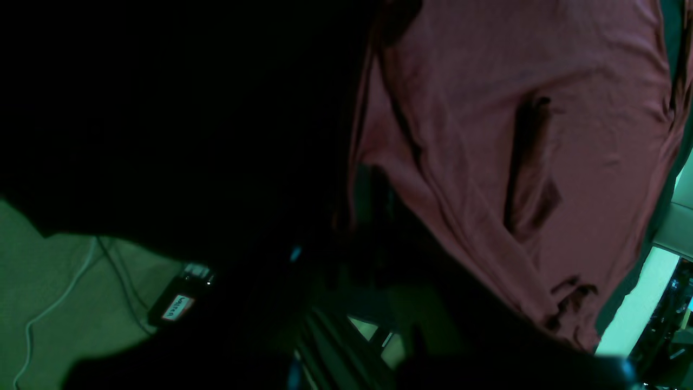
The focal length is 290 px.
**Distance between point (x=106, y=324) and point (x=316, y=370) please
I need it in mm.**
762 millimeters

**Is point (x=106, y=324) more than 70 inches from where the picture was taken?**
nope

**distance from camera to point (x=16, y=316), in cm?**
68.0 centimeters

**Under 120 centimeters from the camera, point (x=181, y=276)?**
yep

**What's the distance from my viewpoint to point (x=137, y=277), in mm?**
798 millimeters

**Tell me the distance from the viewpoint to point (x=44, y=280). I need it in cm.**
69.2 centimeters

